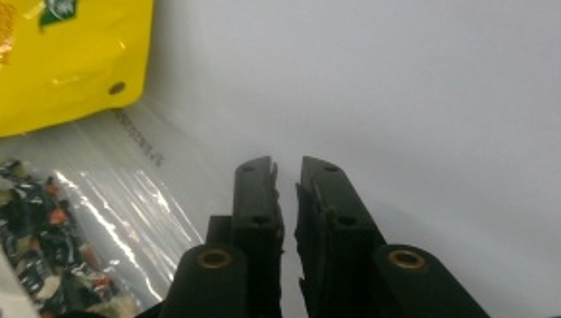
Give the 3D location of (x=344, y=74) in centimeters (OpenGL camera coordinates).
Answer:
(2.8, 3.7, -19.0)

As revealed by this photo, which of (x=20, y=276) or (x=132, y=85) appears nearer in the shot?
(x=20, y=276)

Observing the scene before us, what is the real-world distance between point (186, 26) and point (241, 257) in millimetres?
158

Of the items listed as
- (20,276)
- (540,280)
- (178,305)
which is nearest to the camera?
(178,305)

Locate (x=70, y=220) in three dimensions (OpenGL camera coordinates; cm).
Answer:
(-7.5, -2.2, -14.3)

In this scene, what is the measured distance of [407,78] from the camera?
19.0cm

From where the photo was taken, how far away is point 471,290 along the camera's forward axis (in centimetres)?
14.9

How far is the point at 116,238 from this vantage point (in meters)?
0.15

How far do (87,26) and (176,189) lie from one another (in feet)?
0.28

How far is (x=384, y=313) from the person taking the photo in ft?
0.21

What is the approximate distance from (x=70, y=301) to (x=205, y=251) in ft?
0.27

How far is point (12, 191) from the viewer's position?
0.14 meters

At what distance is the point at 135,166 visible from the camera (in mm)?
167

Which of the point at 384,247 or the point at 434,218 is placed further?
the point at 434,218

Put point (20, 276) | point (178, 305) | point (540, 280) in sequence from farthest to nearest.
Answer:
1. point (540, 280)
2. point (20, 276)
3. point (178, 305)

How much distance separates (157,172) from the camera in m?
0.17

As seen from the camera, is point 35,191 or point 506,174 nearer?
point 35,191

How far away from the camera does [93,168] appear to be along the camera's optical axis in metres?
0.17

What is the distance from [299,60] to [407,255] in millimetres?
133

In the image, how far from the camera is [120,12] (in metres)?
0.18

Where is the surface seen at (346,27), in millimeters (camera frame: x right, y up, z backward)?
(30, 61, -202)

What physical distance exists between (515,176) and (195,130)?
0.420 feet

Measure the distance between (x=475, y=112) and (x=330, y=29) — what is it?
0.07 metres
